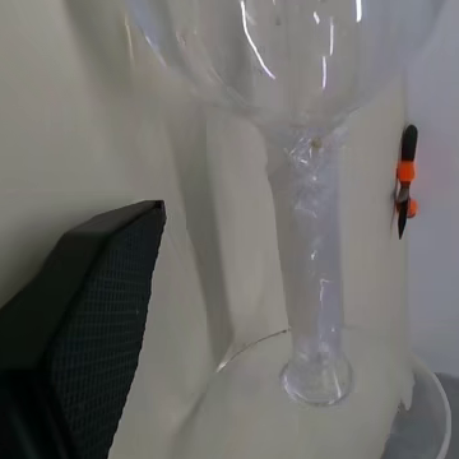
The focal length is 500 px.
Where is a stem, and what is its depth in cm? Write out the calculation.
Location: (306, 177)
Edge pixels: (282, 270), (340, 267)
Apparent size = √((340 - 282)² + (270 - 267)²) = 58 px
Actual size ≈ 1.3 cm
Depth = focal length × actual size / apparent size = 500 × 1.3 / 58 = 11.2 cm
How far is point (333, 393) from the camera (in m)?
0.12
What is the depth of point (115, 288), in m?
0.07
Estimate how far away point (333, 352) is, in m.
0.12
